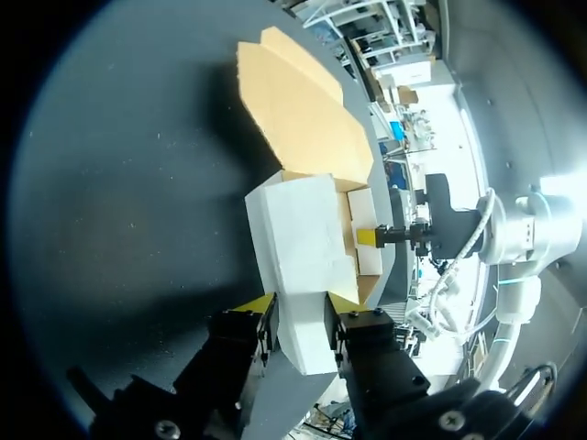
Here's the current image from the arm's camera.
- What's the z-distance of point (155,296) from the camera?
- 8 cm
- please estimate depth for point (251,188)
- 15 cm
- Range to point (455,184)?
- 331 cm
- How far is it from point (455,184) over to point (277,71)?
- 482 cm
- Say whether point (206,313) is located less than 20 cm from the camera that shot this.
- yep
